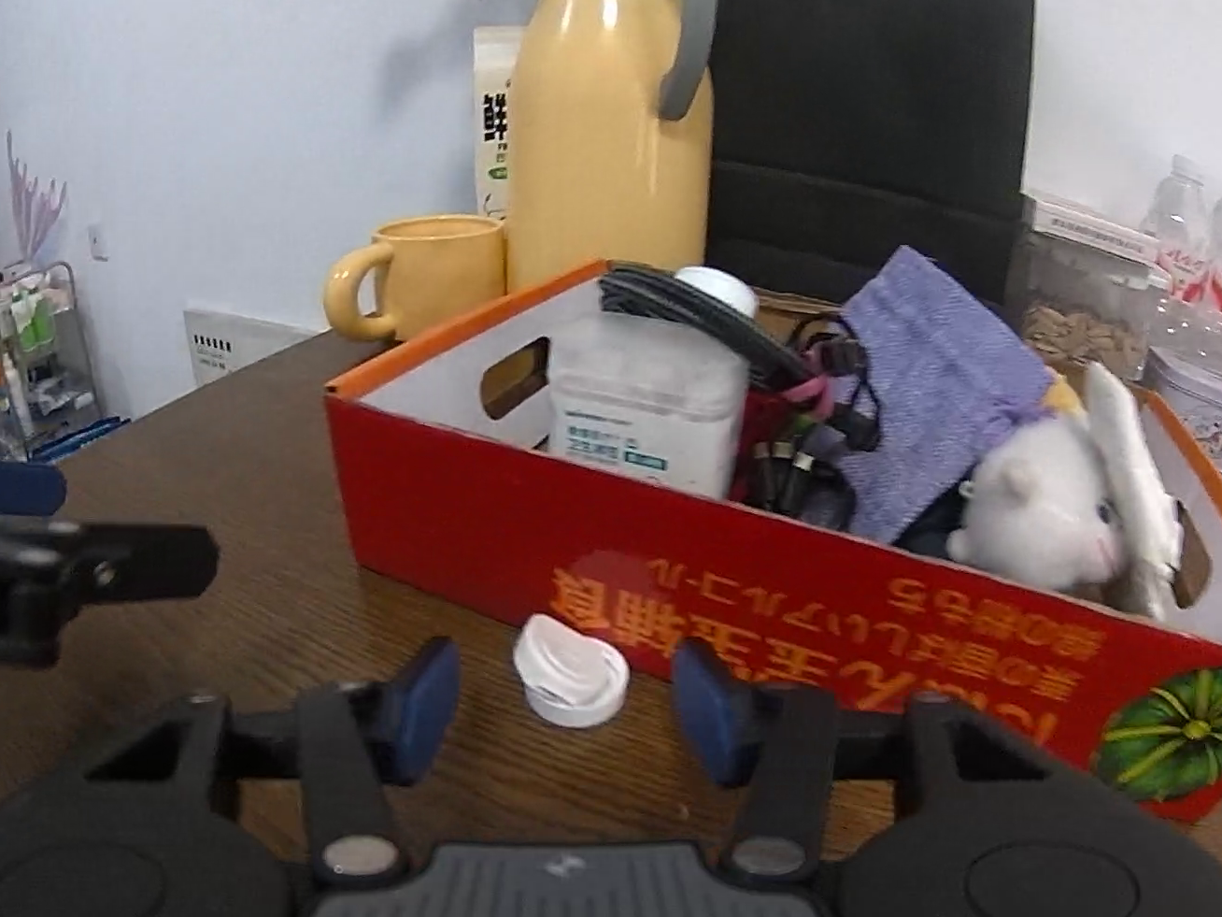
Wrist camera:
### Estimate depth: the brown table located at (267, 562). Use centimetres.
I'd estimate 25.6 centimetres.

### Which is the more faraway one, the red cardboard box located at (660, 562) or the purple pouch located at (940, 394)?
The purple pouch is further away.

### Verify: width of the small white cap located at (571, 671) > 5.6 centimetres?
nope

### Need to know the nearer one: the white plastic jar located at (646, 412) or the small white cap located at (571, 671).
The small white cap, by the look of it.

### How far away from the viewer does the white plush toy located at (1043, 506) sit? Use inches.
It's 7.0 inches away.

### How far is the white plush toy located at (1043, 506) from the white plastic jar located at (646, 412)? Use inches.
Approximately 5.2 inches.

